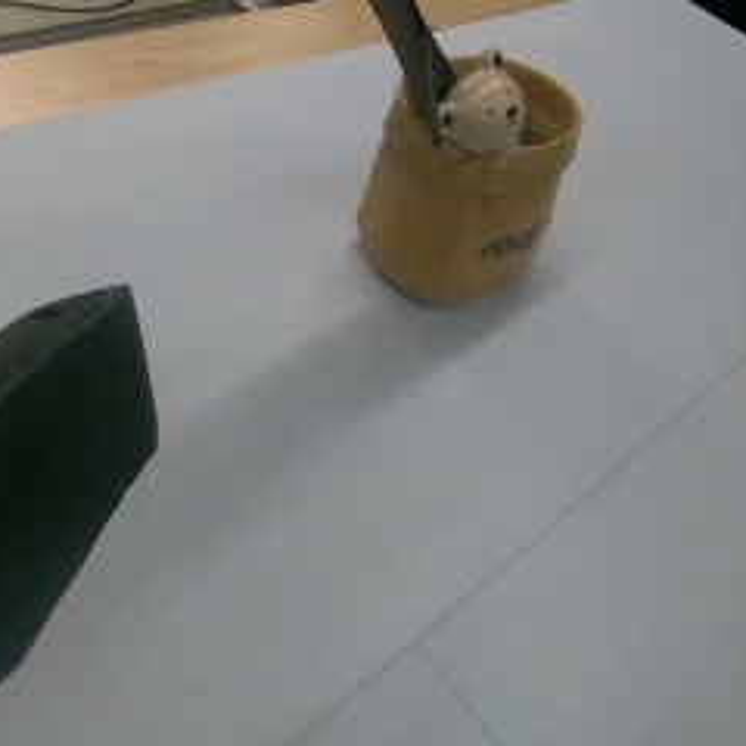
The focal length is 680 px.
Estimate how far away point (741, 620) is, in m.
0.232
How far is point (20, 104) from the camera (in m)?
0.357
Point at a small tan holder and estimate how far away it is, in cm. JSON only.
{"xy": [452, 212], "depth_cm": 25.8}
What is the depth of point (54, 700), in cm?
17.6
